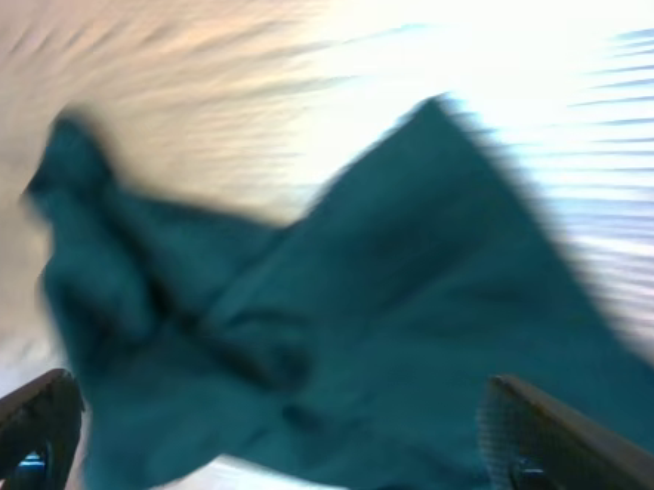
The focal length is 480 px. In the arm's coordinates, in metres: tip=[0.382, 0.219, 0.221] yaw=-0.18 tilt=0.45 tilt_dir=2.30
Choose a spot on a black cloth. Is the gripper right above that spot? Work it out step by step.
Black cloth: pixel (293, 348)
Spot straight below the gripper: (406, 226)
Error right in the picture ~ -0.070 m
Error up in the picture ~ -0.088 m
Picture right, in the arm's axes = (cos(yaw), sin(yaw)) = (cos(-0.18), sin(-0.18)) = (0.984, -0.179)
Picture up, in the arm's axes = (-sin(yaw), cos(yaw)) = (0.179, 0.984)
Move = error right * picture right + error up * picture up = -0.070 * (0.984, -0.179) + (-0.088) * (0.179, 0.984) = (-0.085, -0.074) m
Target = tip + move = (0.382, 0.219) + (-0.085, -0.074) = (0.297, 0.145) m
Length of the move = sqrt((-0.085)**2 + (-0.074)**2) = 0.113 m
Lined up (within 0.02 m)? 0.113 >= 0.02, so no
